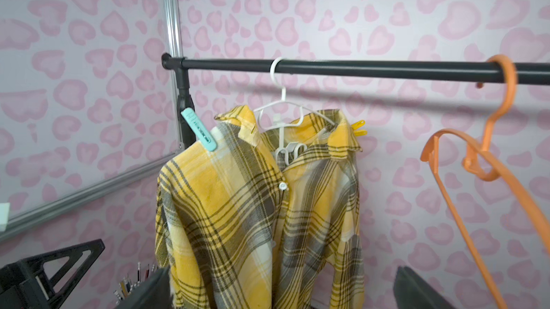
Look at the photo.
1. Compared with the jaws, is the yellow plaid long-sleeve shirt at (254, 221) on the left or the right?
left
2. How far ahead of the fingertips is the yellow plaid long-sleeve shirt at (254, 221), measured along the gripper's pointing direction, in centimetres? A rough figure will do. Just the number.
19
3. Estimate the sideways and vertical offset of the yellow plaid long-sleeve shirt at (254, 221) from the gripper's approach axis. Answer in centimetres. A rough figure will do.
left 4 / down 19
